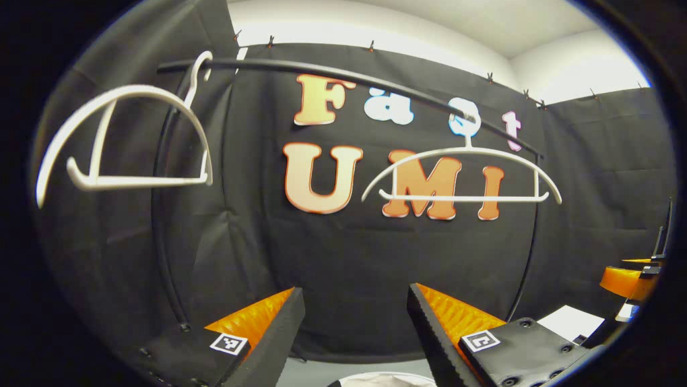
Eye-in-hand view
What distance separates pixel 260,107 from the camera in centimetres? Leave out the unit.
86.8
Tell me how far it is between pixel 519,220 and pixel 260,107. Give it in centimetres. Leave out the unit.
139.0
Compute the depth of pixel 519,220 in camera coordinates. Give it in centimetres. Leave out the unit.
79.6
